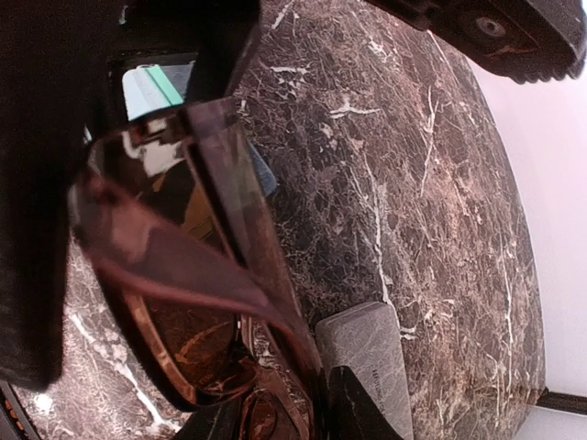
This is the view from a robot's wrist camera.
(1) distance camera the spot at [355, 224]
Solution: 28.5 centimetres, roughly.
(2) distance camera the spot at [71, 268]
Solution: 18.4 centimetres, roughly.
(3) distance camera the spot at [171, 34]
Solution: 8.0 centimetres, roughly.
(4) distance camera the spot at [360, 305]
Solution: 26.1 centimetres, roughly.
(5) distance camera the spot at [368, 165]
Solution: 30.2 centimetres, roughly.
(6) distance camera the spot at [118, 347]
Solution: 18.9 centimetres, roughly.
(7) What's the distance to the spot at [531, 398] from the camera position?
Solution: Its depth is about 41.9 centimetres.
